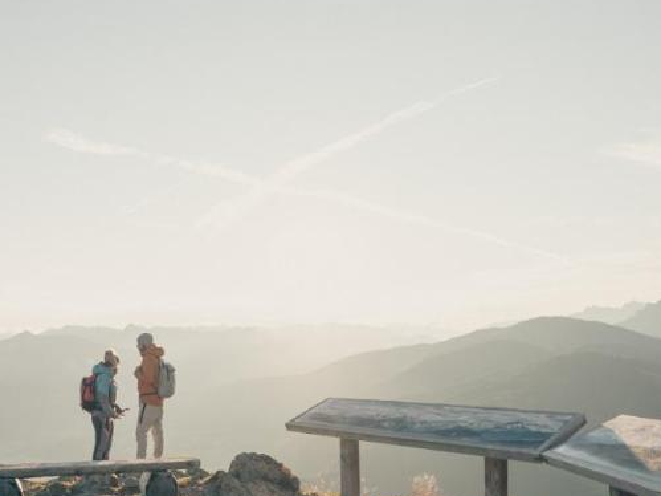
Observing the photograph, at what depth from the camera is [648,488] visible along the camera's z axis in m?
7.06

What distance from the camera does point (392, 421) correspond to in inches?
418

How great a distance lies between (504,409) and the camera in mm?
10024

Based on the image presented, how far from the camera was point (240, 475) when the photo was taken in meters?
11.8

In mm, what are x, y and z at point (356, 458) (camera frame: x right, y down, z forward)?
(346, 3192, 11414)

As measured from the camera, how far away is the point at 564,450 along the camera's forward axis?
343 inches

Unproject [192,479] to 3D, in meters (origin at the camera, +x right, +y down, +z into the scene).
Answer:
(-2.34, 3.95, 12.33)

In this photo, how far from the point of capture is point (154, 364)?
14.4 meters

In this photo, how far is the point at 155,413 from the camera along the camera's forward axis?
14108 mm

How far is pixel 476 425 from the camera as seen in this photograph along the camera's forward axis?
32.3ft

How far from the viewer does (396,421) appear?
10554 millimetres
